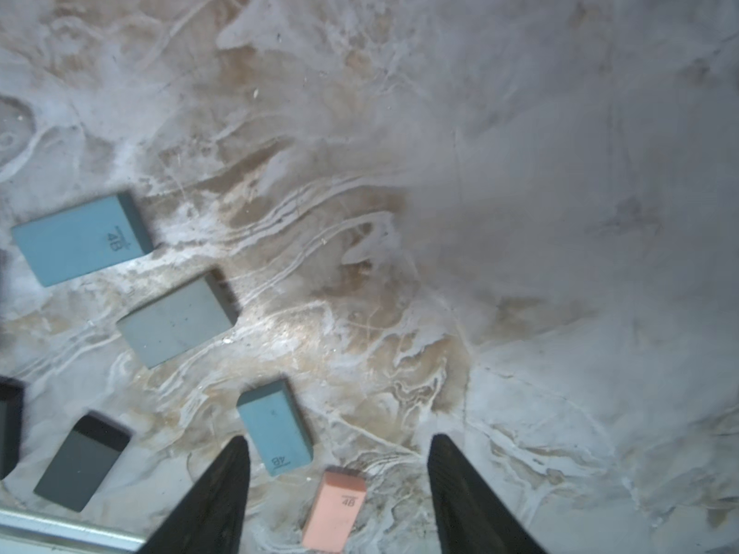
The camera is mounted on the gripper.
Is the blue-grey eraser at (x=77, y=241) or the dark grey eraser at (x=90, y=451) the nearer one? The blue-grey eraser.
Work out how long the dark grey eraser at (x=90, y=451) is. About 47 mm.
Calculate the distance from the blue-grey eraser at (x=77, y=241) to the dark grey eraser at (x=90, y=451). About 97 mm.
